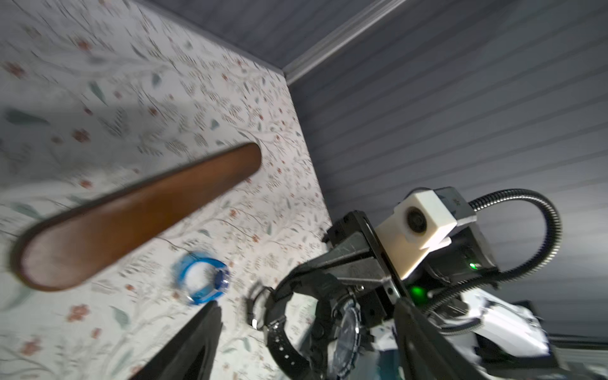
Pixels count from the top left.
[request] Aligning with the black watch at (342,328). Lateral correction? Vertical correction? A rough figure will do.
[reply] 2 centimeters right and 4 centimeters down should do it.
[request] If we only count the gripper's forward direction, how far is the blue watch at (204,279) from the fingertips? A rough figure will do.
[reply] Around 19 centimeters forward.
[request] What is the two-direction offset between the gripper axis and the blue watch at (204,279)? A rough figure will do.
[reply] The alignment correction needed for the blue watch at (204,279) in the gripper frame is 17 centimeters left and 20 centimeters down.
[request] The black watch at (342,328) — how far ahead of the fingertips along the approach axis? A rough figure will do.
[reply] Looks like 2 centimeters.
